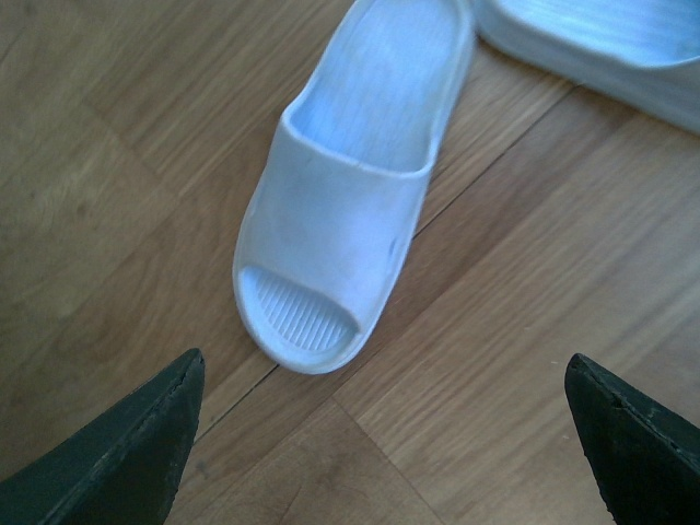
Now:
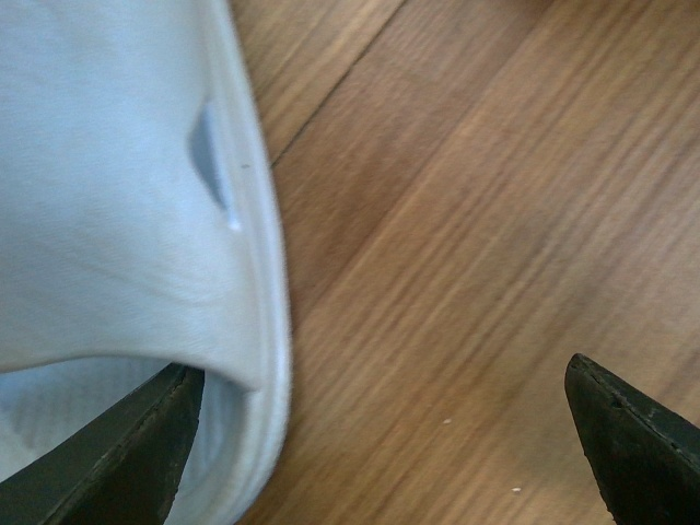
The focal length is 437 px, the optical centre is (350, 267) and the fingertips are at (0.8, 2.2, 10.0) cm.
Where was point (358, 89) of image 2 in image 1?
[507, 163]
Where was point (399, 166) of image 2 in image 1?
[522, 205]
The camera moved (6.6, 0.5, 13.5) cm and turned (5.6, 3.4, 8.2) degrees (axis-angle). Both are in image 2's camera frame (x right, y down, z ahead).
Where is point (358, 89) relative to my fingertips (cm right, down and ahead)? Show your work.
Match in image 1: (507, 163)
Lens distortion: small
Corrected for the turn = (507, 163) rotated by (-5.6, -3.4, -8.2) degrees = (463, 190)
Disparity in x = 463 - 358 = 105 px
Pixels from centre = 463 - 350 = 113 px
Depth = (focal length * move right - pixels from centre * move ahead) / disparity = (437 * 6.6 - 113 * 13.5) / 105 = (2884.2 - 1525.5) / 105 = 1358.7 / 105 = 12.9 cm
Right of the camera = (x - centre x) * depth / focal length = (358 - 350) * 12.9 / 437 = 0.2 cm
Down from the camera = (y - centre y) * depth / focal length = (89 - 267) * 12.9 / 437 = -5.3 cm
Offset = (right, down, depth) - fingertips = (0.2, -5.3, 12.9) - (0.8, 2.2, 10.0) = (-0.6, -7.5, 2.9) cm
Between the fingers? no
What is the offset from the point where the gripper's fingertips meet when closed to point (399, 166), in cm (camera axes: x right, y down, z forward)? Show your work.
Match in image 1: (522, 205)
Lens distortion: small
Corrected for the turn = (522, 205) rotated by (-5.6, -3.4, -8.2) degrees = (484, 228)
Disparity in x = 484 - 399 = 85 px
Pixels from centre = 484 - 350 = 134 px
Depth = (focal length * move right - pixels from centre * move ahead) / disparity = (437 * 6.6 - 134 * 13.5) / 85 = (2884.2 - 1809) / 85 = 1075.2 / 85 = 12.6 cm
Right of the camera = (x - centre x) * depth / focal length = (399 - 350) * 12.6 / 437 = 1.4 cm
Down from the camera = (y - centre y) * depth / focal length = (166 - 267) * 12.6 / 437 = -2.9 cm
Offset = (right, down, depth) - fingertips = (1.4, -2.9, 12.6) - (0.8, 2.2, 10.0) = (0.6, -5.1, 2.6) cm
Between the fingers? no
